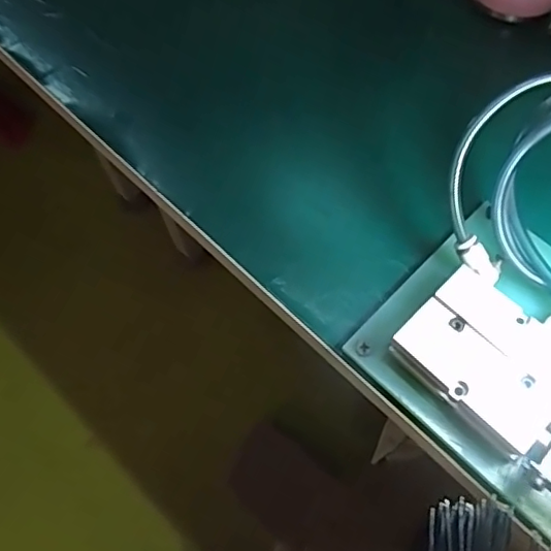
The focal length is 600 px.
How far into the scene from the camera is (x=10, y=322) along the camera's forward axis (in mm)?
1485

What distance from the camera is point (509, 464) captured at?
26.7 centimetres

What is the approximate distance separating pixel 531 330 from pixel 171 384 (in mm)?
775

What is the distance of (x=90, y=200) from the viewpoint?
152.5 cm

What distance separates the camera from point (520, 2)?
378mm

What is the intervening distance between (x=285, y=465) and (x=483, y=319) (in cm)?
74.8

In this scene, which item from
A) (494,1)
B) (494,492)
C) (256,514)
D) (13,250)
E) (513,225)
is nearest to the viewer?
(494,492)

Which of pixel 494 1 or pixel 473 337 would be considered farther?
pixel 494 1

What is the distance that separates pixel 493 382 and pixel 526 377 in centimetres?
1.6

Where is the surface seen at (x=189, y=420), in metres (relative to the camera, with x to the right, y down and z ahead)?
(-0.131, 0.225, 0.973)

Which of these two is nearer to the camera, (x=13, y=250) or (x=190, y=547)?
(x=190, y=547)

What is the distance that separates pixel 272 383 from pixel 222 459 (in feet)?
0.46

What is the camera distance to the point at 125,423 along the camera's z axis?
3.279 ft

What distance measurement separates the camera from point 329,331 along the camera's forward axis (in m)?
0.31

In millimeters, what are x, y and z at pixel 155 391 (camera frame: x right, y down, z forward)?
(-186, 182, 986)

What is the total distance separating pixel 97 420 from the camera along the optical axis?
1016 mm

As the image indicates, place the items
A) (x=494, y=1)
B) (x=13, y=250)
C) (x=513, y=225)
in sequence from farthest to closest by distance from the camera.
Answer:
(x=13, y=250)
(x=494, y=1)
(x=513, y=225)

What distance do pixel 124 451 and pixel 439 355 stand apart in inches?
33.09

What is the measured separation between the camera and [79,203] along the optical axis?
1502 millimetres

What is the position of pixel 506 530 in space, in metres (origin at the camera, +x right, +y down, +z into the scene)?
(0.101, 0.111, 0.261)

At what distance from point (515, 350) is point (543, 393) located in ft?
0.07

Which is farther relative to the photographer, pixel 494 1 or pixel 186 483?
pixel 186 483

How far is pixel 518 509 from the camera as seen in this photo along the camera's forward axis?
0.26 meters
